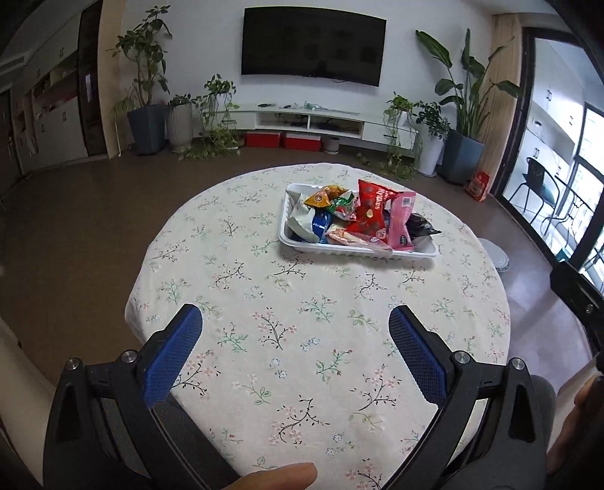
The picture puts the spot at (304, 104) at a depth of 77.8 in.
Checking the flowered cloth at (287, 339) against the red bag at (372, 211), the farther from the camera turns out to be the red bag.
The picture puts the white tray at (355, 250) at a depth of 13.6 in.
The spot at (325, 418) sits 7.1 in from the camera.
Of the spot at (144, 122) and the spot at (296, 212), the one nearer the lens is the spot at (296, 212).
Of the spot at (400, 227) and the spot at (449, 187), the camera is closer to the spot at (400, 227).
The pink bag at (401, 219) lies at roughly 14.2 in from the camera.
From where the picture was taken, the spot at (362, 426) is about 6.7 in away.
